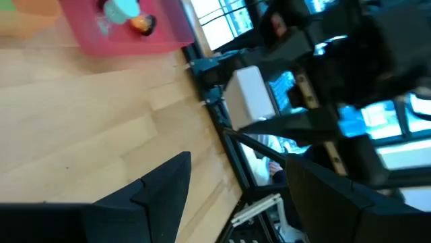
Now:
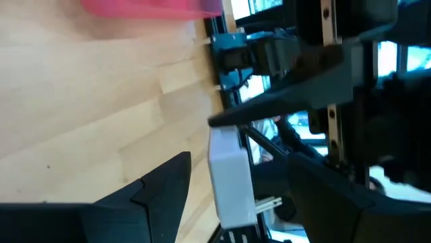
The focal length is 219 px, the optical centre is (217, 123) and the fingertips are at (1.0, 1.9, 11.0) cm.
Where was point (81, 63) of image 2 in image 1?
[84, 91]
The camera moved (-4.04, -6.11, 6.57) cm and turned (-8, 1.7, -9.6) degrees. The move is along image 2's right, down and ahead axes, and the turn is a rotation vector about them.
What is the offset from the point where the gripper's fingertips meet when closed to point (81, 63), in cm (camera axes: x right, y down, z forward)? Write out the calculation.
Match in image 1: (84, 91)
Lens distortion: small
Corrected for the turn = (84, 91) rotated by (8, -1.7, 9.6) degrees = (80, 34)
Disparity in y = 34 − 63 = -29 px
Pixels from centre = 34 − 123 = -89 px
Depth = (focal length × move down − pixels from centre × move ahead) ÷ disparity = (219 × (-6.11) − (-89) × 6.57) ÷ (-29) = (-1338.09 − (-584.73)) ÷ (-29) = -753.36 ÷ (-29) = 26.0 cm
Right of the camera ≈ -16.4 cm
Down from the camera ≈ -7.2 cm
Offset = (right, down, depth) − fingertips = (-16.4, -7.2, 26.0) − (1.0, 1.9, 11.0) = (-17.4, -9.1, 15.0) cm
Between the fingers? no
